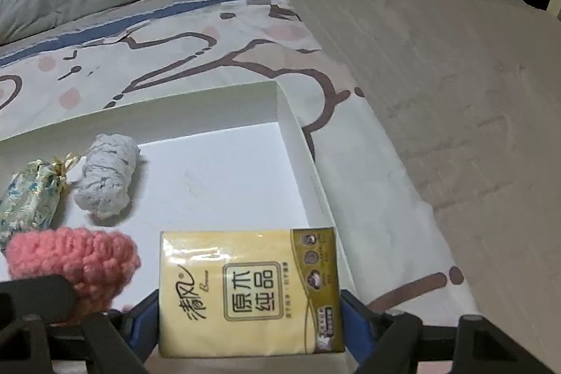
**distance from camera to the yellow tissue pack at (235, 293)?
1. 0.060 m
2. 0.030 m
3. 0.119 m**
3. 0.119 m

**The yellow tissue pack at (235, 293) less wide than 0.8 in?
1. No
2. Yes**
1. No

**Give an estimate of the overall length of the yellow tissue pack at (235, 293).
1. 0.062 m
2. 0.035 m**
1. 0.062 m

